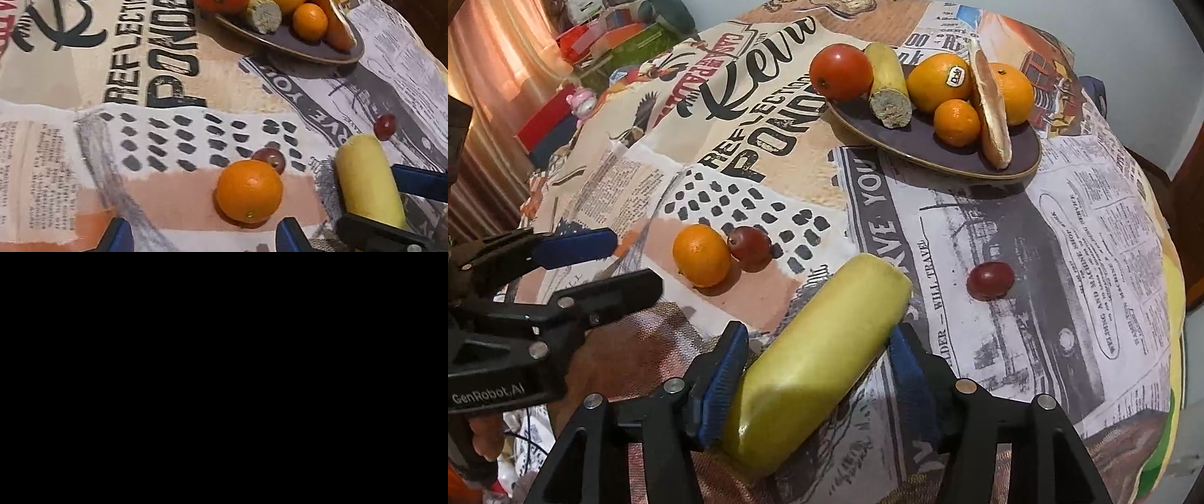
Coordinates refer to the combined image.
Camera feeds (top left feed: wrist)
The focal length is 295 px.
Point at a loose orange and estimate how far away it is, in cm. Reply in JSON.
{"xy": [249, 191], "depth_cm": 13.7}
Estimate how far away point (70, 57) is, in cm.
20.8
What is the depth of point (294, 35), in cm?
26.8
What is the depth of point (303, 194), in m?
0.169
